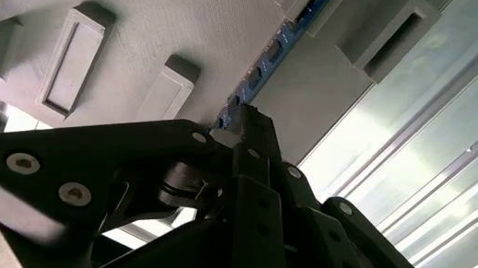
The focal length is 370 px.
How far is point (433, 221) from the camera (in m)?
0.230
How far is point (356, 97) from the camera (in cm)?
18.5
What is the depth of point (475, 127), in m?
0.195
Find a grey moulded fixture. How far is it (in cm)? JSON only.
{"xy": [89, 22], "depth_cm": 16.3}
